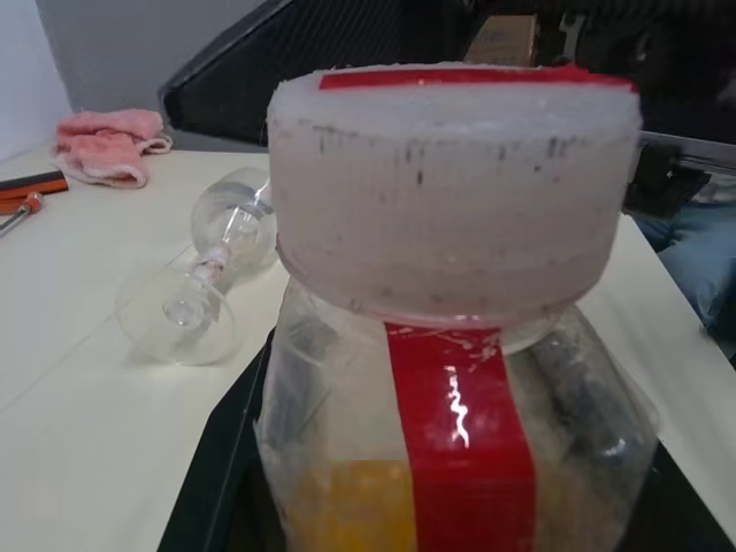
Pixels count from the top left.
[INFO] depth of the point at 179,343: 28cm.
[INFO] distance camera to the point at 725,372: 29cm.
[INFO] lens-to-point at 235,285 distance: 36cm.
